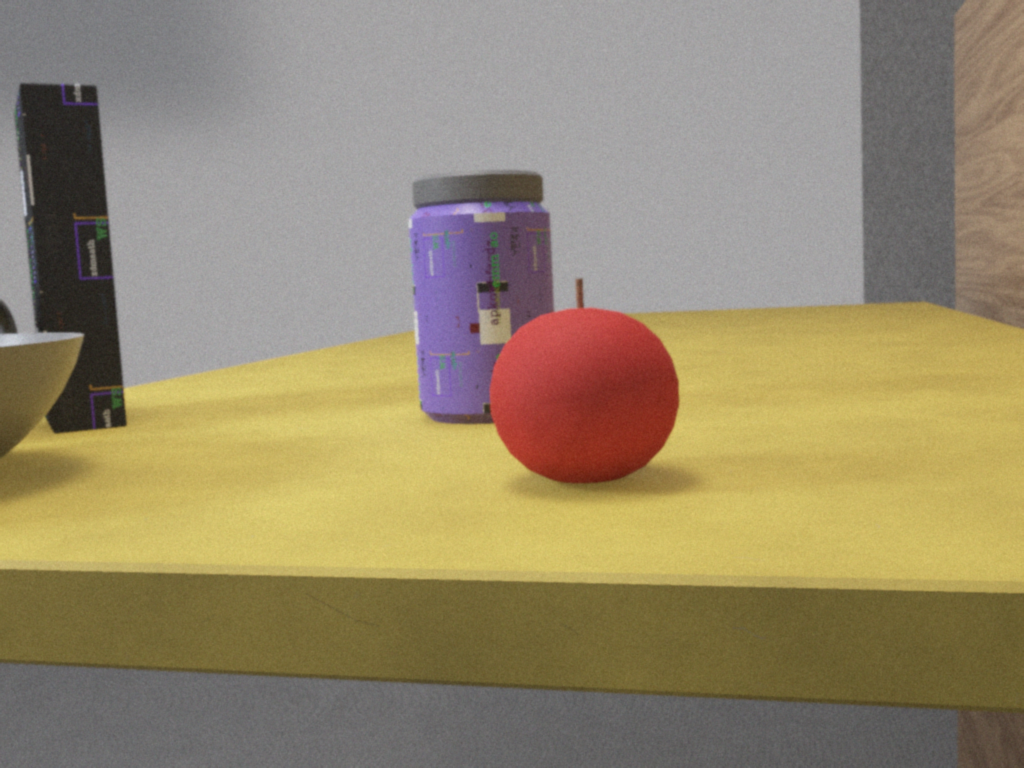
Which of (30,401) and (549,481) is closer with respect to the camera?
(549,481)

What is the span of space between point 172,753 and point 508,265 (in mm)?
1890

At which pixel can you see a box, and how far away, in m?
(71,246), 0.546 m

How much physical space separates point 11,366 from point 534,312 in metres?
0.23

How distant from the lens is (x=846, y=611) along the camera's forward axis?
0.778 ft

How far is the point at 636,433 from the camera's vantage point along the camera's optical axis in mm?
332

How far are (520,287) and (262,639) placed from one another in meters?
0.26

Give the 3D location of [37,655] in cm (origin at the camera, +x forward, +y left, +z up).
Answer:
(29.1, 13.2, -7.5)

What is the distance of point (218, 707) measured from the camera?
2295 mm

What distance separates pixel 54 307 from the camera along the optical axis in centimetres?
54.4

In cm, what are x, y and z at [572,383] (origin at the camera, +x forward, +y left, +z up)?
(32.7, -1.9, 0.0)

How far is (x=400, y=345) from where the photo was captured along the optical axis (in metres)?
1.13

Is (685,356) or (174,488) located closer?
(174,488)

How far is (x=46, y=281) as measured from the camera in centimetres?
54.2

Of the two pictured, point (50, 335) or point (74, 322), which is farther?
point (74, 322)

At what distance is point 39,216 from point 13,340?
0.09m

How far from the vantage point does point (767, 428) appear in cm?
45.4

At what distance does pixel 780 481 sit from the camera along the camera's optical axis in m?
0.34
